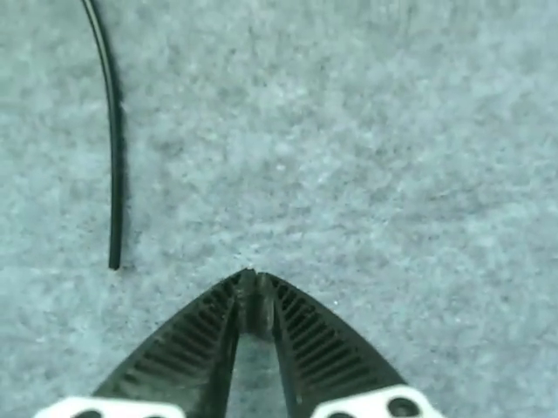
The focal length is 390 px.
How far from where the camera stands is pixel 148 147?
123 millimetres

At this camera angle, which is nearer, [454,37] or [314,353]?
[314,353]

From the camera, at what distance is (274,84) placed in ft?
0.40

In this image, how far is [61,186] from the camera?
0.12 meters

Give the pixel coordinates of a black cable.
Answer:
(114, 174)

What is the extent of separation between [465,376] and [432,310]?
0.074ft

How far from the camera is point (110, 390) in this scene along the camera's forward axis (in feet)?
0.26

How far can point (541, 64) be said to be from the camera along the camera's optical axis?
0.382 ft

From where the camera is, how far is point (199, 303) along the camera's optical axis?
10.5cm

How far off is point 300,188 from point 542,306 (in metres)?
0.08

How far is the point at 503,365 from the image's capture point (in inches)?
4.70

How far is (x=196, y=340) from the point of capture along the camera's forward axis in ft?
0.31

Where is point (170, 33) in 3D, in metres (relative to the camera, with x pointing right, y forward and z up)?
(-0.037, 0.122, 0.055)

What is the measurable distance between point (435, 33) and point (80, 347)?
147mm

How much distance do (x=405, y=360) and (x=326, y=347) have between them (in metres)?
0.04

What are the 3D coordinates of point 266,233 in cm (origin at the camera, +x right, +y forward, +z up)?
(-0.7, 12.2, -0.8)
